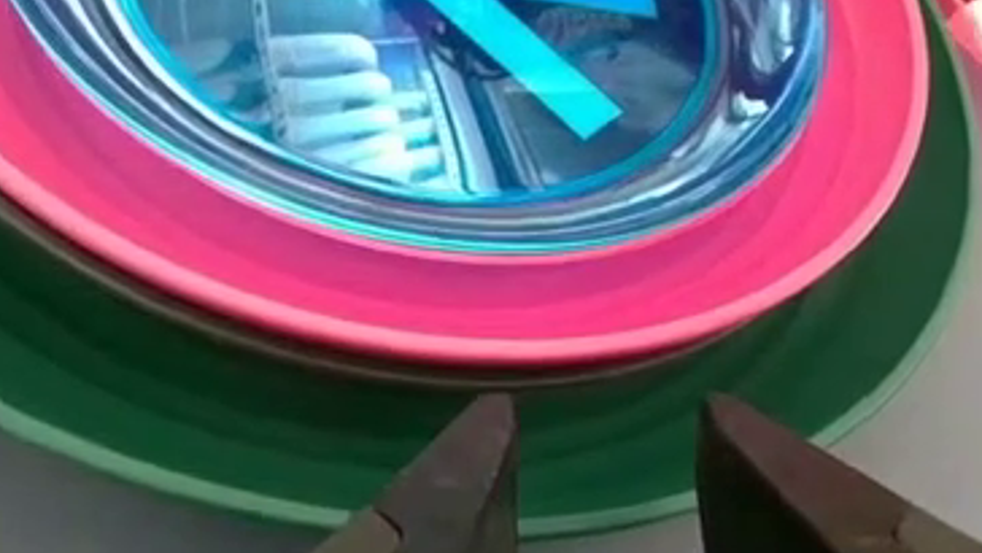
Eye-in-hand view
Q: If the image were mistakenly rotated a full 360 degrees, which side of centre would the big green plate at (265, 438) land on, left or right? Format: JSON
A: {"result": "left"}
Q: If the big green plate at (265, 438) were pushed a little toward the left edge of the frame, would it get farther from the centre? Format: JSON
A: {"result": "yes"}
